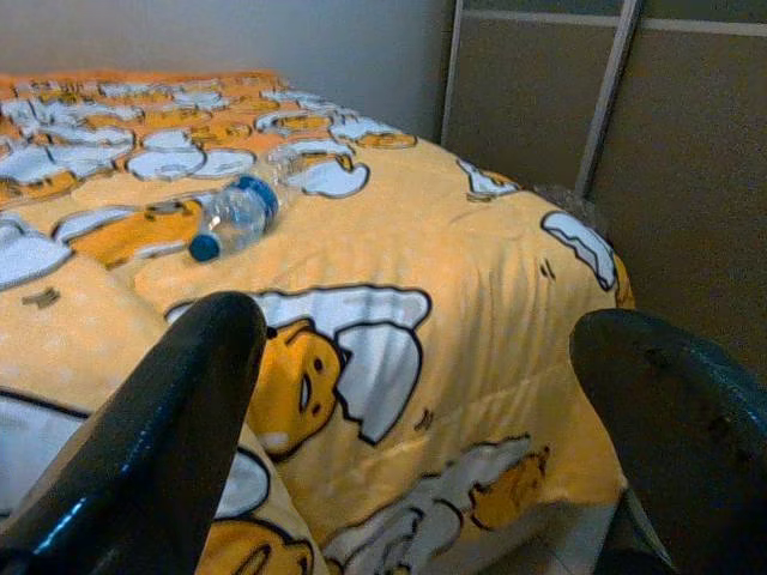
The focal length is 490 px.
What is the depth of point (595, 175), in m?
1.338
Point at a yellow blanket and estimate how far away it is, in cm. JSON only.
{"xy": [420, 412], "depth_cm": 46.4}
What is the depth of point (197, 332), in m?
0.080
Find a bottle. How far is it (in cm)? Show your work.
Position in the image: (243, 210)
Opposite edges: (226, 187), (264, 232)
Span in the image = sqrt((264 - 226)^2 + (232 - 187)^2) = 59 px
Actual span ≈ 6.2 cm
Distance from the camera = focal length * actual span / span in the image = 490 * 6.2 / 59 = 51.5 cm
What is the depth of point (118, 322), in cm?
36.0
